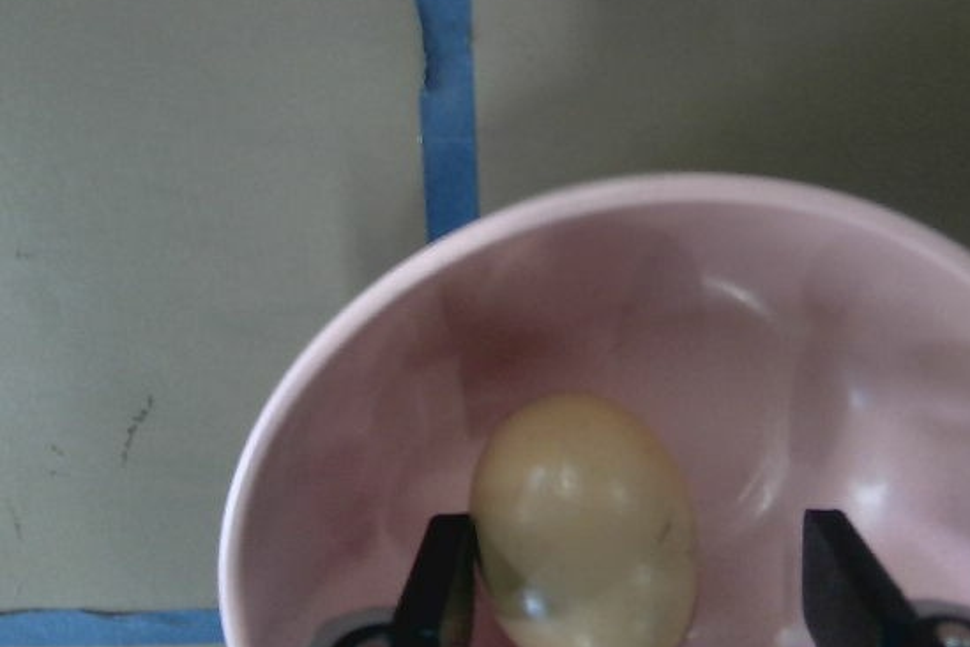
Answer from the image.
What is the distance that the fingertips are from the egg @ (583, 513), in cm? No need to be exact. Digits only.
2
